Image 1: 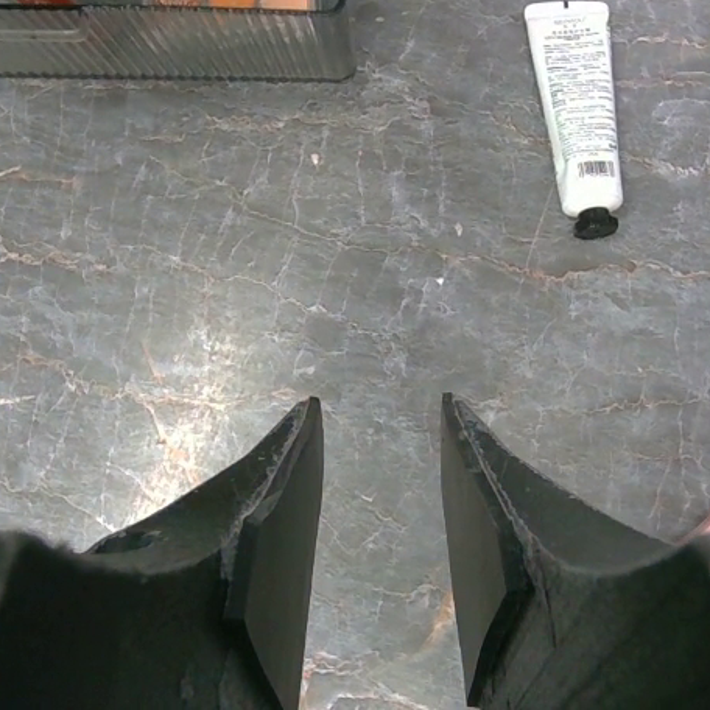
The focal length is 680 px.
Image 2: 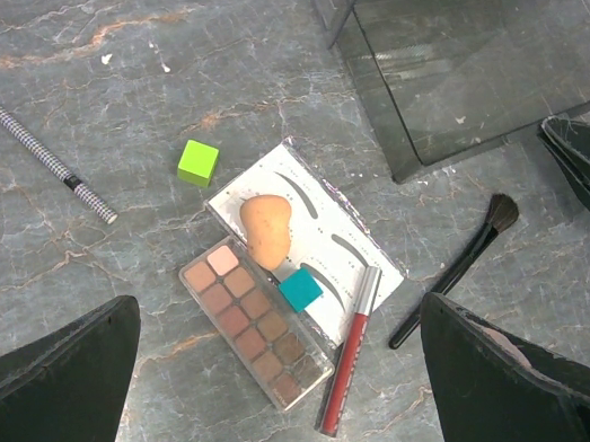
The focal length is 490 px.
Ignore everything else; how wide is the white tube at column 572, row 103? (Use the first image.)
~2.9 cm

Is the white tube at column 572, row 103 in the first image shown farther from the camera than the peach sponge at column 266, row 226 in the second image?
no

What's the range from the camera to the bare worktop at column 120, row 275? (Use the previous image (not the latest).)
~30.2 cm

